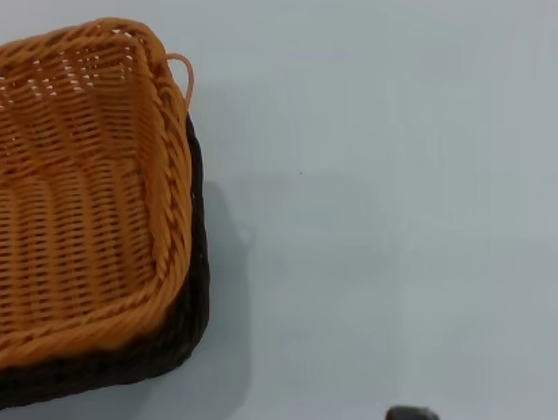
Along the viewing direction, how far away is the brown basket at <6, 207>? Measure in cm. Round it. 56 centimetres from the camera.
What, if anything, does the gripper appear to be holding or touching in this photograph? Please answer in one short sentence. The gripper does not appear to be holding or touching anything.
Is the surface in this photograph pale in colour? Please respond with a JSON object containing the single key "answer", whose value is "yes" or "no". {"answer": "yes"}
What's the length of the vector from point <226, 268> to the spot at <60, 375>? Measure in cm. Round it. It comes to 14 centimetres.
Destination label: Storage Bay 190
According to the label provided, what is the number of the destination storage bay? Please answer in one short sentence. The destination is storage bay 190.
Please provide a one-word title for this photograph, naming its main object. Basket
